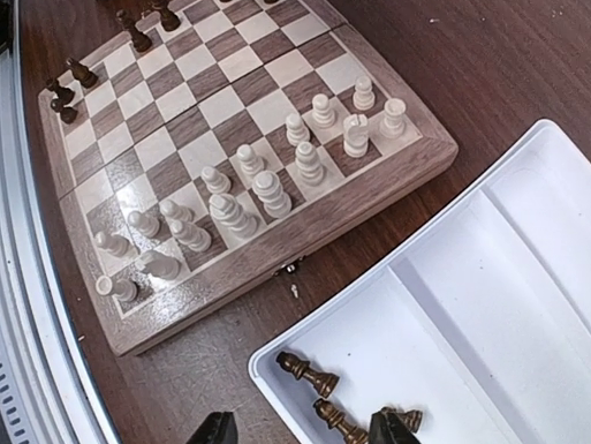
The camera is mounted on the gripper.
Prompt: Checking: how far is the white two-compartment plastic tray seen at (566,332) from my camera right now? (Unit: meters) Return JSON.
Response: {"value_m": 0.23}

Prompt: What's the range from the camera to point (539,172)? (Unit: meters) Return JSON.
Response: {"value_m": 0.26}

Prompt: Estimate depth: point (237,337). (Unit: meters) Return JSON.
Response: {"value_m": 0.27}

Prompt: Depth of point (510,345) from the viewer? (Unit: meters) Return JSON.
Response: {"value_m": 0.23}

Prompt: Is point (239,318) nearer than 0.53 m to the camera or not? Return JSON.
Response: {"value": true}

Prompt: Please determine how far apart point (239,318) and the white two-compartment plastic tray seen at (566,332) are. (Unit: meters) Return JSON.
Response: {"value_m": 0.24}

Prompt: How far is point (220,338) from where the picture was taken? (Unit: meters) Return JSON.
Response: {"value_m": 0.27}

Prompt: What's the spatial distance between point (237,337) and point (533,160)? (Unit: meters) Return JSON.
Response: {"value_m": 0.26}

